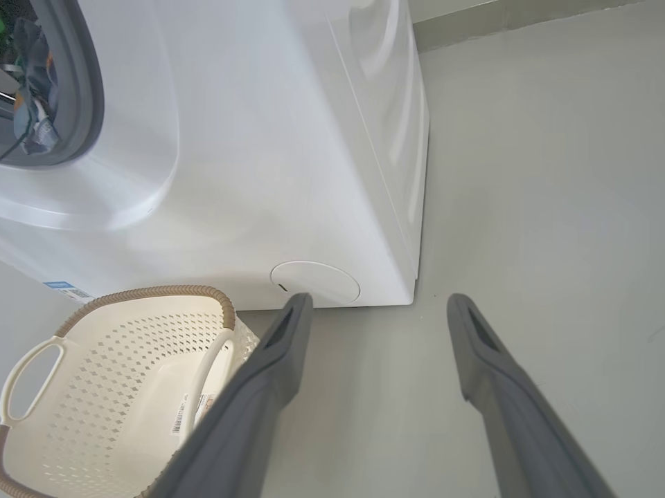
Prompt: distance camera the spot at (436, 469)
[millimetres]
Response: 321 millimetres

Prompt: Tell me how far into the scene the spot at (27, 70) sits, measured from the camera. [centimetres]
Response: 27.7 centimetres

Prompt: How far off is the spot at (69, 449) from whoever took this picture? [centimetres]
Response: 43.9 centimetres

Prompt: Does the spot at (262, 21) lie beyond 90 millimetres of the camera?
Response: yes

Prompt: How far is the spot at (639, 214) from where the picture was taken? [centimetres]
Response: 39.5 centimetres

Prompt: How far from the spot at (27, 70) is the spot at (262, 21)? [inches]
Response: 8.8 inches

